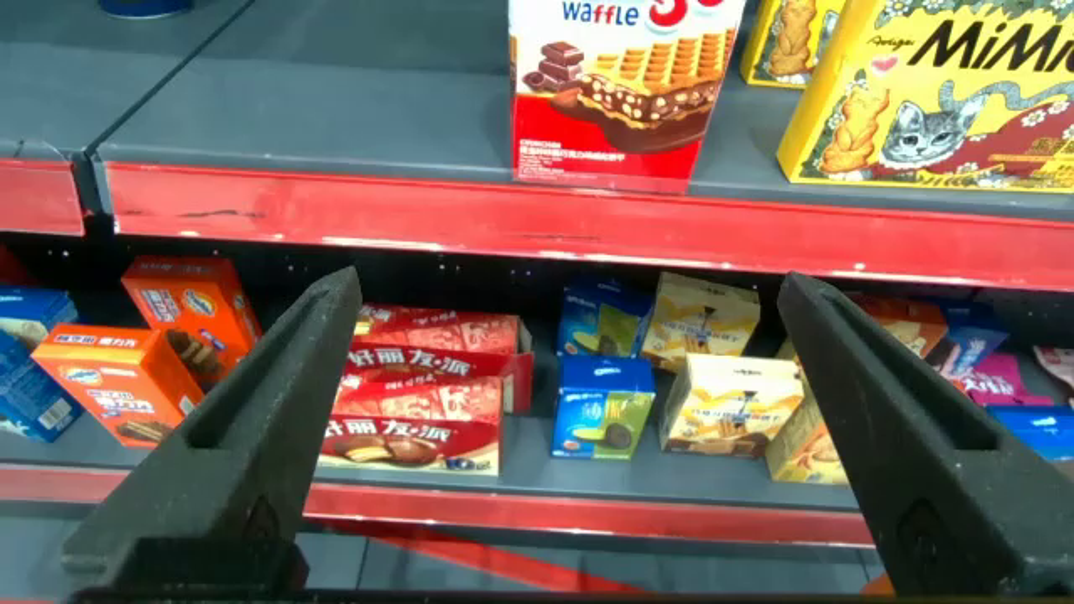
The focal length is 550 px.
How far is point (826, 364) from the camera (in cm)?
10.7
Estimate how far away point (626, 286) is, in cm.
63.3
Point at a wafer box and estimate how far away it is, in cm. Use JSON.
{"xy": [618, 84], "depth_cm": 25.8}
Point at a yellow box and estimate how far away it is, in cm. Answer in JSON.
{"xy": [948, 93], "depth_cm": 27.7}
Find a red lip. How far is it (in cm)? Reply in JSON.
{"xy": [504, 205], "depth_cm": 30.0}
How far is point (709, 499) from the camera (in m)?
0.610
